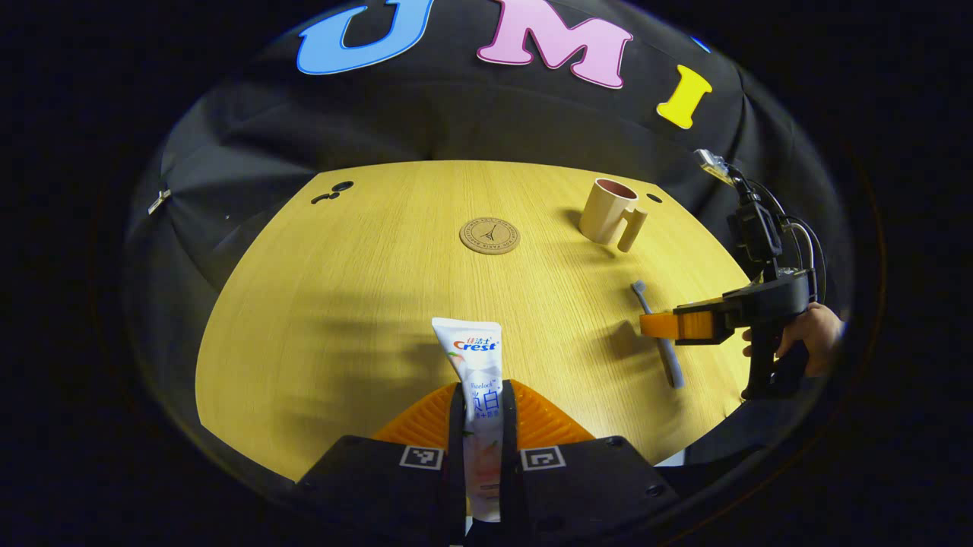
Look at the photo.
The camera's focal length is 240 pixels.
Point to a wooden table, then give the depth in metres. column 343, row 319, 0.25 m
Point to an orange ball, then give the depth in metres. no orange ball in view
Point to the toothbrush. column 672, row 367
At which pixel can you see a round coaster, and how far away, in metres? column 489, row 234, 0.37 m
Give a pixel on the cup, and its distance along the optical axis in metres. column 610, row 212, 0.32 m
